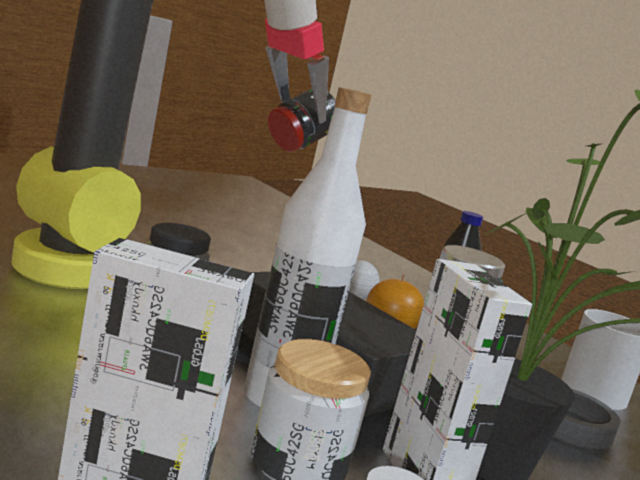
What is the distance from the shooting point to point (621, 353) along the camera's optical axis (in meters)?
0.855

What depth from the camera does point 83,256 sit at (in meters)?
0.857

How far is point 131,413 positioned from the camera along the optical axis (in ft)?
1.553

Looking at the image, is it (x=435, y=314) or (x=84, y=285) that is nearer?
(x=435, y=314)

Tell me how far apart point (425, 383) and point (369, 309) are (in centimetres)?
22.9

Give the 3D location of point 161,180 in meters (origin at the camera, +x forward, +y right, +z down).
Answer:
(1.496, -0.326, -0.123)

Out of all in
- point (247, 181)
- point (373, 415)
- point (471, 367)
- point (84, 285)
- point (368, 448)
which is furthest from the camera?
point (247, 181)

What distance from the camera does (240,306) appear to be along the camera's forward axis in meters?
0.460

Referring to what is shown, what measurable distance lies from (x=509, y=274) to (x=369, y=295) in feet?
12.867

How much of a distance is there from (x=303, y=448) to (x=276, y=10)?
67.6 centimetres

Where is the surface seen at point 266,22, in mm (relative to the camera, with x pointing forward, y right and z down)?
(1081, -80, -323)

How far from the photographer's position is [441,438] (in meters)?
0.566

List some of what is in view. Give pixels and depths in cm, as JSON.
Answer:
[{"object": "mug", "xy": [605, 359], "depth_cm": 86.2}]

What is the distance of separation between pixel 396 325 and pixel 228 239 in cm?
47.3

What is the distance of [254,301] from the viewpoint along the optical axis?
82.2 centimetres

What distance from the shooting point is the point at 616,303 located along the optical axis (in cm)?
459.4

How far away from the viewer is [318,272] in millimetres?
643

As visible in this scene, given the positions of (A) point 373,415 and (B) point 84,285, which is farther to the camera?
(B) point 84,285
